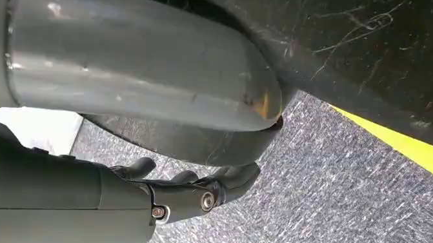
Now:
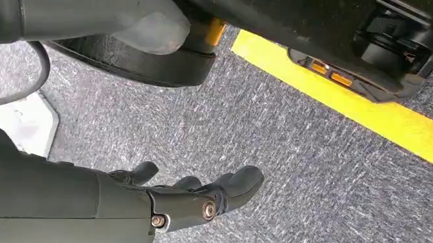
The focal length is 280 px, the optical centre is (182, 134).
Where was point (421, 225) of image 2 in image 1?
out of view
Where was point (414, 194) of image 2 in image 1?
out of view
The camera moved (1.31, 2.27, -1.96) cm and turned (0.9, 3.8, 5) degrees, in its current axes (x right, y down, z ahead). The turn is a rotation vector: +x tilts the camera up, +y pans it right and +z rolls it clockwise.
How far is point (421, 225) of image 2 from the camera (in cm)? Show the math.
Same point in image 1: out of view, so can't triangulate
Depth by eye ~ 28.8 cm
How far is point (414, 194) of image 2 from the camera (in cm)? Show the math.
Same point in image 1: out of view, so can't triangulate
Depth by eye ~ 29.0 cm
